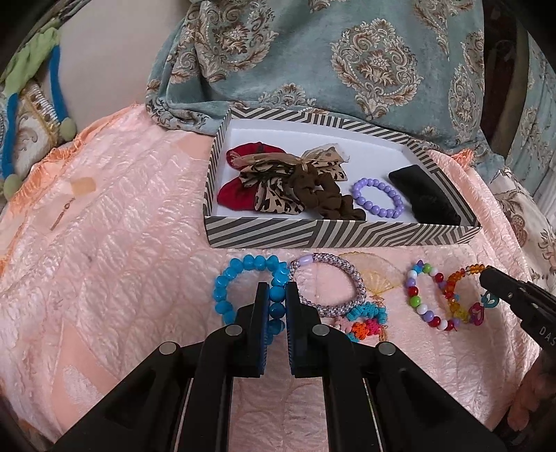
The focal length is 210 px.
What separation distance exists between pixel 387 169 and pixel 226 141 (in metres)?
0.23

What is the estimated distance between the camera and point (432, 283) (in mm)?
161

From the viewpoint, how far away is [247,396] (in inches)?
3.69

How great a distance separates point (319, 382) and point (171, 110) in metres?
0.44

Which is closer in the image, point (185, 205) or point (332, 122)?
point (185, 205)

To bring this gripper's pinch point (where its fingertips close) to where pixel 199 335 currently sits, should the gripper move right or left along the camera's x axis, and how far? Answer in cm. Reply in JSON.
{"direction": "left", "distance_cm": 4.9}

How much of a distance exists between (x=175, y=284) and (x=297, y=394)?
0.11 meters

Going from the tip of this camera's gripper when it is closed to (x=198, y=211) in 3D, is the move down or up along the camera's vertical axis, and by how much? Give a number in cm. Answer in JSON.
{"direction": "up", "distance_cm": 5.5}

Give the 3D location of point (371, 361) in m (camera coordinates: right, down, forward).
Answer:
(0.034, 0.046, 0.062)

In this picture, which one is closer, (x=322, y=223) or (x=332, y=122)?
(x=322, y=223)

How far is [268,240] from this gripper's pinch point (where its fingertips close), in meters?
0.04

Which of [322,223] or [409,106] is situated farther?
[409,106]

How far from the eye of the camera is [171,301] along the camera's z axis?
126mm

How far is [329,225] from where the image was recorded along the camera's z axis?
0.490ft

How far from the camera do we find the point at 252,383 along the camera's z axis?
100 millimetres

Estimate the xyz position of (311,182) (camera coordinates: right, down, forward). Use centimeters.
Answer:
(3.0, -4.6, 18.8)

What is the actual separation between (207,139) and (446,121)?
54.0 centimetres

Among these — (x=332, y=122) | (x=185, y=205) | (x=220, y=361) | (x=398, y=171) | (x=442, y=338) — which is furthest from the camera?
(x=332, y=122)

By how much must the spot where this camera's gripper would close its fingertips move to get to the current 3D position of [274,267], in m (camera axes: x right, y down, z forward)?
(-0.002, -0.012, 0.016)

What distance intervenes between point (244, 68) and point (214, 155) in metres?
0.28

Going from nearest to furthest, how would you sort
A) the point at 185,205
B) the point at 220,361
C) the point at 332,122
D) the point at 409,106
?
the point at 220,361 < the point at 185,205 < the point at 332,122 < the point at 409,106

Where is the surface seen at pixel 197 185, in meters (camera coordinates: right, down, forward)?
(-0.087, -0.051, 0.213)

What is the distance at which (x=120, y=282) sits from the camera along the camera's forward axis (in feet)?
0.41

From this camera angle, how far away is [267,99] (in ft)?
1.13

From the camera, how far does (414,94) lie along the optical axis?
32.8 centimetres

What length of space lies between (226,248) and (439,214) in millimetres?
230

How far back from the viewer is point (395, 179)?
250 mm
